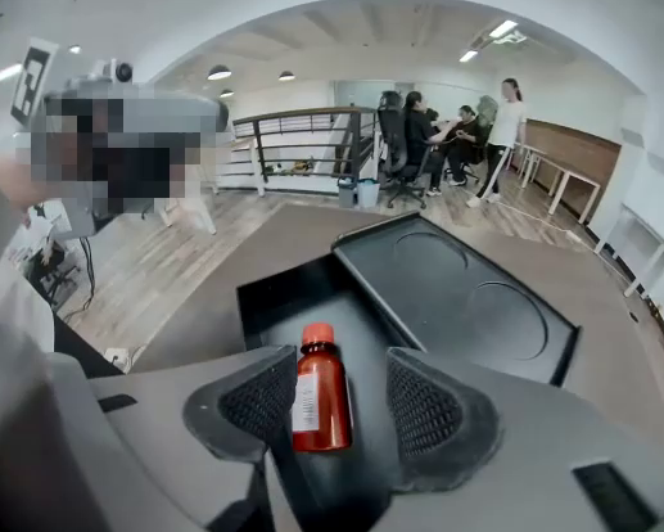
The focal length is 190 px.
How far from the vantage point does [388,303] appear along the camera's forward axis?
0.520ft

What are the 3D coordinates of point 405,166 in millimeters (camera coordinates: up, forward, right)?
(1025, 1783, 752)

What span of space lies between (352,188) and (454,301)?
2147mm

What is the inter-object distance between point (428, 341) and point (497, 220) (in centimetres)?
265.0

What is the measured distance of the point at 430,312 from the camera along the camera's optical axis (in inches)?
5.84

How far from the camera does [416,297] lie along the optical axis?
16.1cm

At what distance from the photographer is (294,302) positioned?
0.824 ft

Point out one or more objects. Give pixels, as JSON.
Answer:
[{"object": "small red bottle", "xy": [319, 395]}, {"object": "open black box", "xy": [265, 303]}]

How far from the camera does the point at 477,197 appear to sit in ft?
7.147

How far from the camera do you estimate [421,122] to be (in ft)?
5.094

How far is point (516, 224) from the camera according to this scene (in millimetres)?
1780

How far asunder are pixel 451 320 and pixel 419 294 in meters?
0.035

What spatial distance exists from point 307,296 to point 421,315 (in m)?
0.147

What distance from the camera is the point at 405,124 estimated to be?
162.3 cm

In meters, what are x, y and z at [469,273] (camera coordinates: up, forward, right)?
(-0.009, 0.172, 0.139)
